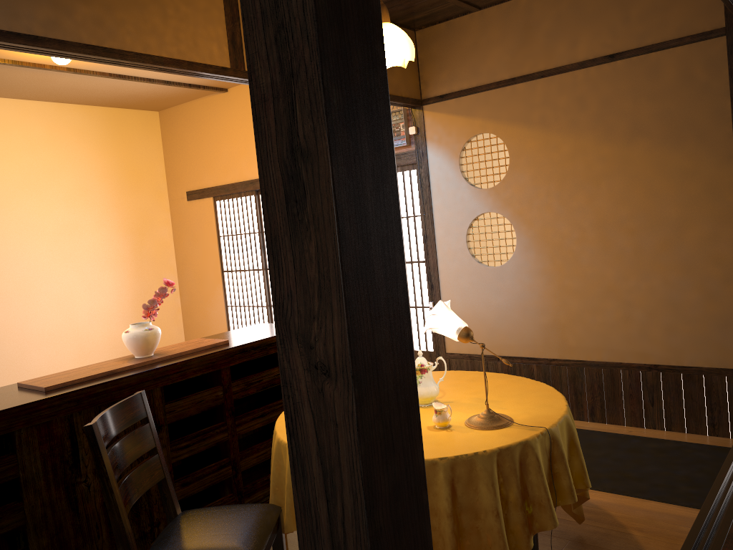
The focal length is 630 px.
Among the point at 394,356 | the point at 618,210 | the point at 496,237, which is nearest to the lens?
the point at 394,356

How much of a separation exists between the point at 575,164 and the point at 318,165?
160 inches

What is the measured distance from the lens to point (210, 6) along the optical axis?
347 cm

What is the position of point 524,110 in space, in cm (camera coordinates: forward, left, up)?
(456, -113, 105)

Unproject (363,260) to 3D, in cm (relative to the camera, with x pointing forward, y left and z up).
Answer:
(65, 0, 0)

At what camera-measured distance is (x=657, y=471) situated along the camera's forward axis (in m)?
3.56

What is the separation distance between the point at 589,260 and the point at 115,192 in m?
4.92

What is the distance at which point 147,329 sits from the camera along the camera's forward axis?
10.4 feet

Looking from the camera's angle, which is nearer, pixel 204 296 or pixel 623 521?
pixel 623 521

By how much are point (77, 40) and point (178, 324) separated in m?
4.88

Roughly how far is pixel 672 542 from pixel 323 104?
9.79ft

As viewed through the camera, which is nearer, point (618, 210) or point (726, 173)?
point (726, 173)

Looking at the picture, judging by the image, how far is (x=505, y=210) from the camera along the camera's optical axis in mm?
4732

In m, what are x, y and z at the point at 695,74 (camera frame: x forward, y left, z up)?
(3.87, -2.00, 1.11)

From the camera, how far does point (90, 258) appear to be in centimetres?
655

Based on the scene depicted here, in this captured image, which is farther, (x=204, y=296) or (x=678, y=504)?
(x=204, y=296)

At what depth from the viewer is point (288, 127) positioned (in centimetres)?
65

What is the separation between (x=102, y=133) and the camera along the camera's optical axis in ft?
22.0

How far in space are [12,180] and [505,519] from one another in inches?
220

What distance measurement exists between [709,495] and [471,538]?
0.88 m

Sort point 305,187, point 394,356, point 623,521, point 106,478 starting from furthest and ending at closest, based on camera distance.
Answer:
point 623,521
point 106,478
point 394,356
point 305,187

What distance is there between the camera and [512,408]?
2.73 metres

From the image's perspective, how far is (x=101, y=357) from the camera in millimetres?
6590
